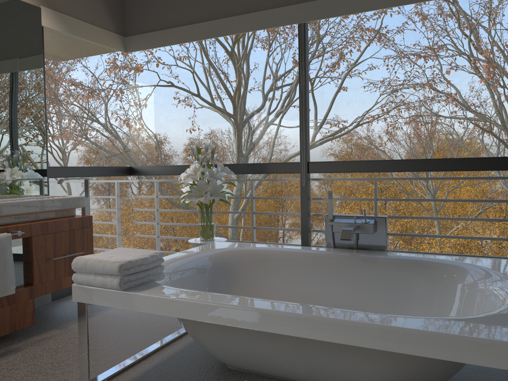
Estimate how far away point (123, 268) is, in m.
2.039
